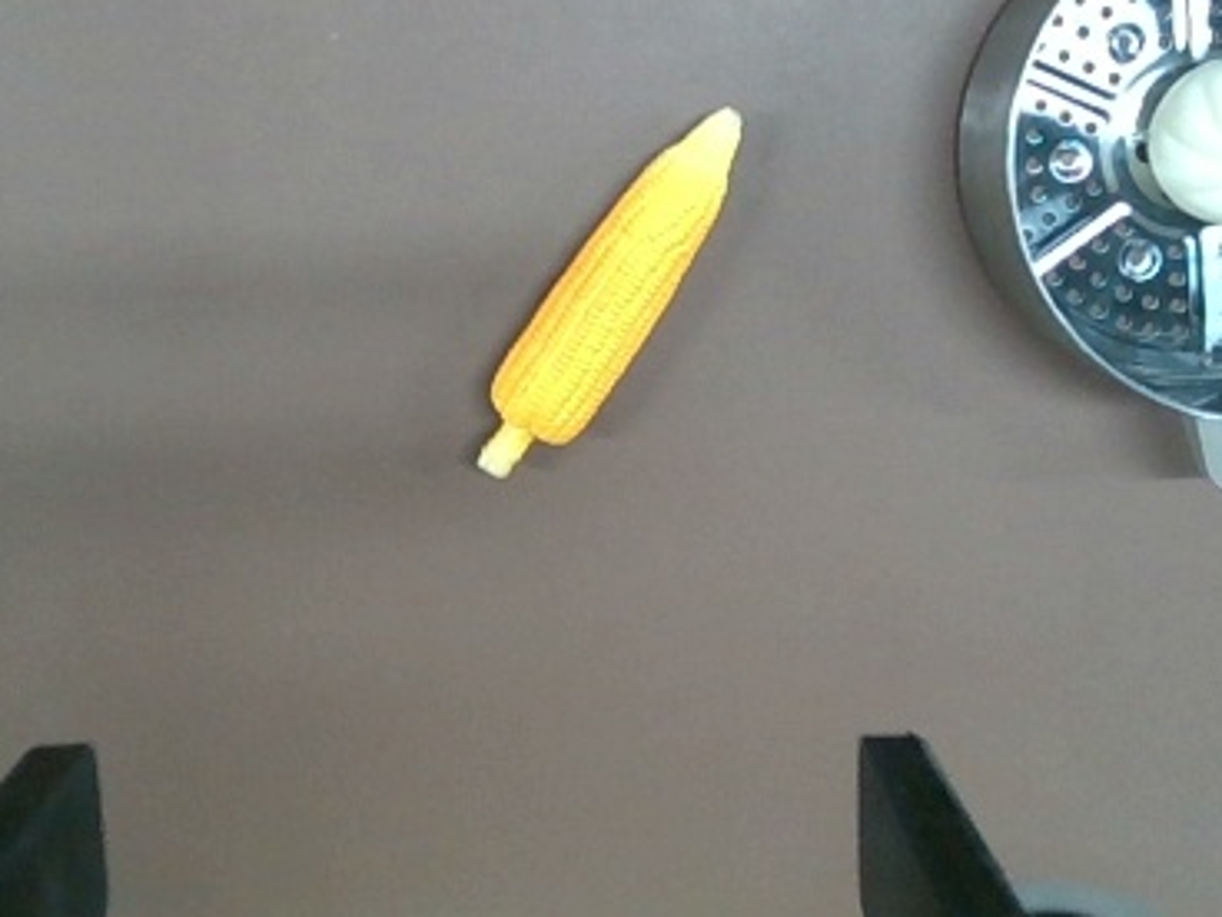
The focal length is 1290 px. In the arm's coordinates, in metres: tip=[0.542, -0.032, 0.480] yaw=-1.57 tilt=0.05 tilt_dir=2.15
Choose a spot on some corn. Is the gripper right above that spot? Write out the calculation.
Corn: pixel (609, 300)
Going straight down, the gripper lands at: (576, 280)
Gap right in the image: about 0.016 m
Gap up in the image: about -0.008 m
Image right, in the arm's axes = (cos(yaw), sin(yaw)) = (cos(-1.57), sin(-1.57)) = (0.001, -1.000)
Image up, in the arm's axes = (-sin(yaw), cos(yaw)) = (1.000, 0.001)
Move = gap right * image right + gap up * image up = 0.016 * (0.001, -1.000) + (-0.008) * (1.000, 0.001) = (-0.008, -0.016) m
New position = tip + move = (0.542, -0.032) + (-0.008, -0.016) = (0.534, -0.048) m
Length of the move = sqrt((-0.008)^2 + (-0.016)^2) = 0.018 m
Lined up (within 0.02 m)? 0.018 < 0.02, so yes
